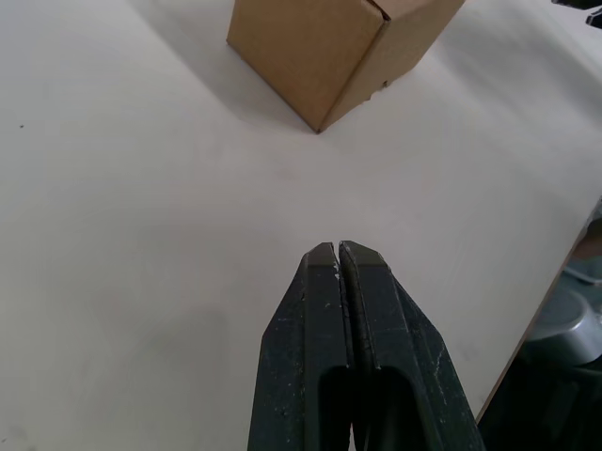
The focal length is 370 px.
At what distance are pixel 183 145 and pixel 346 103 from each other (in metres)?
0.080

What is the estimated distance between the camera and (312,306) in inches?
2.64

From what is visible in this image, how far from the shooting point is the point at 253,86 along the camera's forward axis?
0.184 metres

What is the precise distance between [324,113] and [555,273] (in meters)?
0.171

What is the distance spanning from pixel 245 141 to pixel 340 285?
112 mm

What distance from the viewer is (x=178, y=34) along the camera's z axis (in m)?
0.181

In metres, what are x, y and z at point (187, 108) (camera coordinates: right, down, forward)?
(-0.051, -0.051, 0.164)

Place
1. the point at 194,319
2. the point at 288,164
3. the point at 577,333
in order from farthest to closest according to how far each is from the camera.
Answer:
1. the point at 577,333
2. the point at 288,164
3. the point at 194,319

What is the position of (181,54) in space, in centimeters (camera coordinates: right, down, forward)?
(-5.8, -8.1, 17.6)

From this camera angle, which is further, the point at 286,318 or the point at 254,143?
the point at 254,143

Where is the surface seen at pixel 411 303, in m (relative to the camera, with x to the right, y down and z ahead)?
(0.020, 0.015, 0.069)

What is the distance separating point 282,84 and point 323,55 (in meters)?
0.030

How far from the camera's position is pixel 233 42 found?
0.185 meters

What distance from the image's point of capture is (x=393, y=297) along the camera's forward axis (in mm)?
68

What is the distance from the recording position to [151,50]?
17.0 centimetres

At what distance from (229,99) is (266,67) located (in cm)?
2.5

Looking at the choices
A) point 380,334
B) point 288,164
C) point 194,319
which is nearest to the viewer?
point 380,334

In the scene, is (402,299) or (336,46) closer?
(402,299)

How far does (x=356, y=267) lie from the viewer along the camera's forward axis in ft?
0.247

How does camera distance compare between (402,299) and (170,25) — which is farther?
(170,25)

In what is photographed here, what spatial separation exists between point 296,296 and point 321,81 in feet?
0.398

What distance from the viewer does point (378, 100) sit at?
21.7 centimetres

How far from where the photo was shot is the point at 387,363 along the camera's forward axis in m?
0.056
